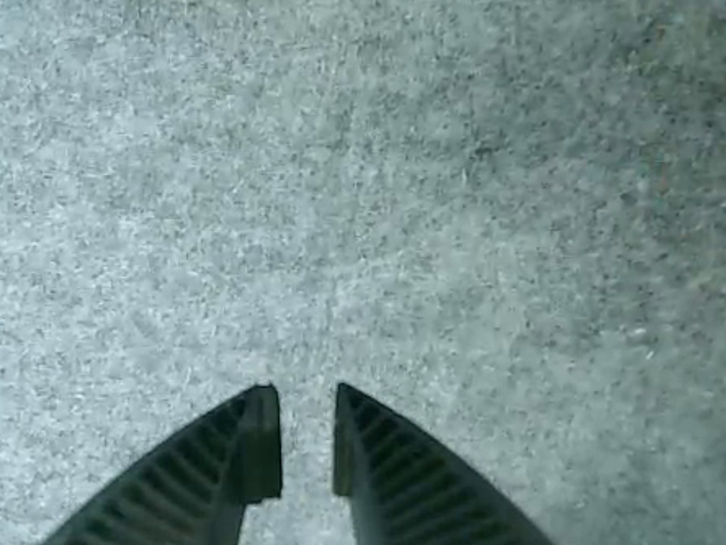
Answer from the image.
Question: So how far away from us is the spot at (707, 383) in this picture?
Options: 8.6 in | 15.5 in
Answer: 8.6 in

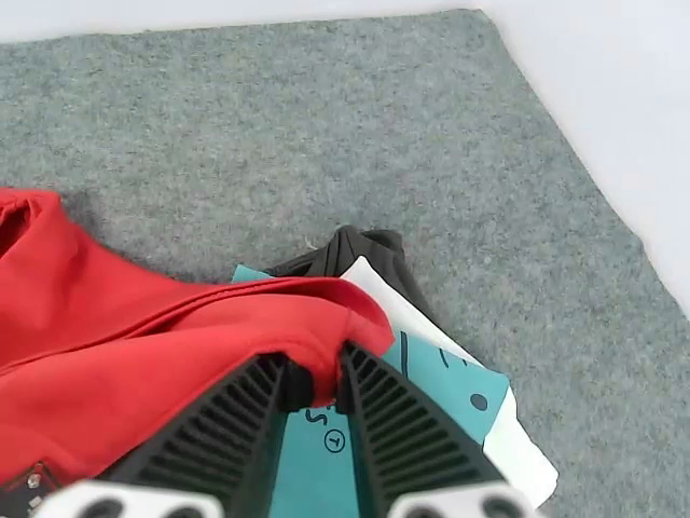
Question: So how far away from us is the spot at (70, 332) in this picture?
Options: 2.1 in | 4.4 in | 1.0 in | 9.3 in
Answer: 9.3 in

